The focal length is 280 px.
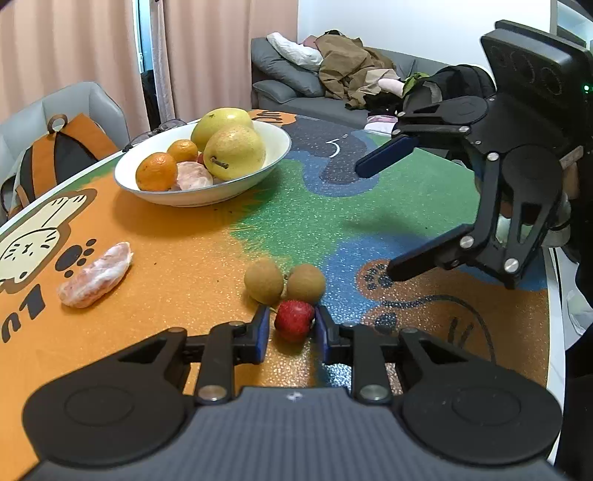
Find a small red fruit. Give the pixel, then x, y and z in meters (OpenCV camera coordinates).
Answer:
(295,319), at (0.001, 0.039, 0.146)

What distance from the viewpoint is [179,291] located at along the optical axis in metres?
0.183

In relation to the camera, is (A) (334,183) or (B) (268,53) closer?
(A) (334,183)

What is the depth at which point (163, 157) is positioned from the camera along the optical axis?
0.222 m

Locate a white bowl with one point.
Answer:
(276,149)

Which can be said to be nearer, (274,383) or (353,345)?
(353,345)

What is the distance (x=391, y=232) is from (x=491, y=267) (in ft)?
0.429

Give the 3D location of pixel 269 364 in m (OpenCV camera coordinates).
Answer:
(-0.013, 0.067, 0.146)

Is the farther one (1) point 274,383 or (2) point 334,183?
(2) point 334,183

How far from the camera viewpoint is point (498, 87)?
13.7 centimetres

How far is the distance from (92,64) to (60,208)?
1240mm

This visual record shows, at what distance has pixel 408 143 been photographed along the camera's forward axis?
0.635ft

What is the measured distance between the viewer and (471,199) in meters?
0.284

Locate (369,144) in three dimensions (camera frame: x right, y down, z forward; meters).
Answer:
(0.117, -0.157, 0.390)

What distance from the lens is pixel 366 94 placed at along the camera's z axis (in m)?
1.635

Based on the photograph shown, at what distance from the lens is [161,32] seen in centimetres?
103.1

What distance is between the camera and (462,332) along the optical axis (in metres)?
0.158

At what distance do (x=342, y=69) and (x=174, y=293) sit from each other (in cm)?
211.3

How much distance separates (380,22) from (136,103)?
6.439 ft
